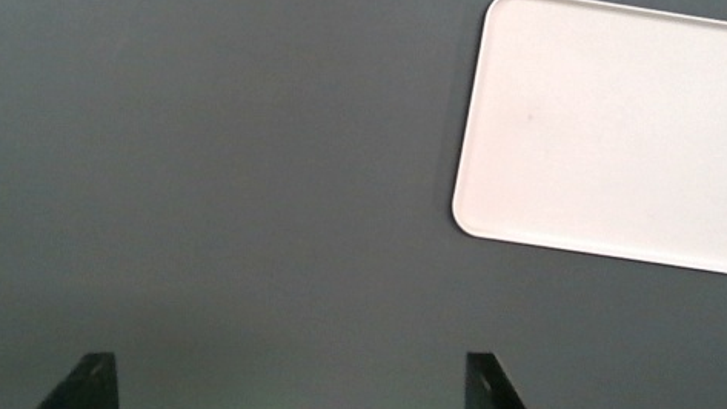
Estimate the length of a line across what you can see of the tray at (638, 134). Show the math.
Actual size ~ 26.2 cm
Edges: (620, 258), (659, 12)
Size in pixels = sqrt((659 - 620)**2 + (258 - 12)**2) = 249 px
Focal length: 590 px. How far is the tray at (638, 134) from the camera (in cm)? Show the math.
Depth = focal length * actual size / size in pixels = 590 * 26.2 / 249 = 62.1 cm
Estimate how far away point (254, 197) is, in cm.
63.1
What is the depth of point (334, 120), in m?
0.623
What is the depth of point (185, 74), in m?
0.617
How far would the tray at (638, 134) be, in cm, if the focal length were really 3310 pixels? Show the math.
Depth = focal length * actual size / size in pixels = 3310 * 26.2 / 249 = 348.3 cm
